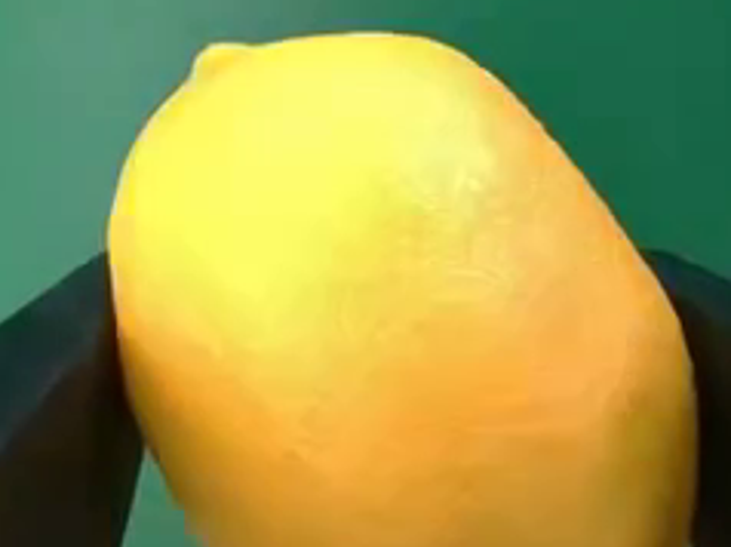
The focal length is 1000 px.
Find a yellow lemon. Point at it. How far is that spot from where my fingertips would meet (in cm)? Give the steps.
Where the fingertips would meet: at (383, 313), depth: about 11.0 cm
Yellow lemon: at (400, 345), depth: about 7.5 cm
Forward = object depth - fingertip depth = 7.5 - 11.0 = -3.5 cm
Right of the fingertips: about -0.2 cm
Down from the fingertips: about -0.4 cm
Total distance = sqrt(forward^2 + right^2 + down^2) = sqrt((-3.5)^2 + (-0.2)^2 + (-0.4)^2) = 3.5 cm
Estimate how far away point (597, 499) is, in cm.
7.6
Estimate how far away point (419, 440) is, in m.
0.073
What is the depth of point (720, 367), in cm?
8.4
